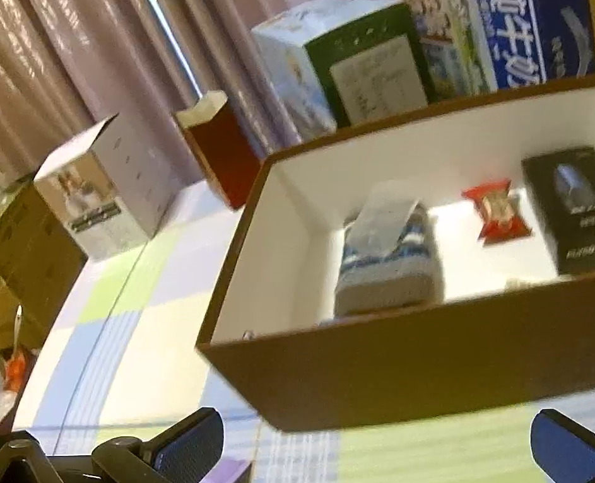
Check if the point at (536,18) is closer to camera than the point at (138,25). yes
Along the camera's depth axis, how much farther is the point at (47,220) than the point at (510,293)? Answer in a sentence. The point at (47,220) sits deeper in the scene than the point at (510,293), by 1188 mm.
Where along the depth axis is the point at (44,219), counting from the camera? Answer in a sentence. The point at (44,219) sits 1397 mm from the camera.
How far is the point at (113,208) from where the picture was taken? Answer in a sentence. The estimated depth of the point at (113,208) from the camera is 688 mm.
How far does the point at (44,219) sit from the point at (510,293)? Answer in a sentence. The real-world distance between the point at (510,293) and the point at (44,219) is approximately 1510 mm.
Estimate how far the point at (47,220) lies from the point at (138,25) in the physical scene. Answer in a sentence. The distance from the point at (138,25) to the point at (47,220) is 689 mm.
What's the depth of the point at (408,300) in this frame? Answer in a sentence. Judging by eye, the point at (408,300) is 387 mm from the camera.
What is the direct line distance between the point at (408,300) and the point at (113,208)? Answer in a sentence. The actual distance between the point at (408,300) and the point at (113,208) is close to 493 mm.
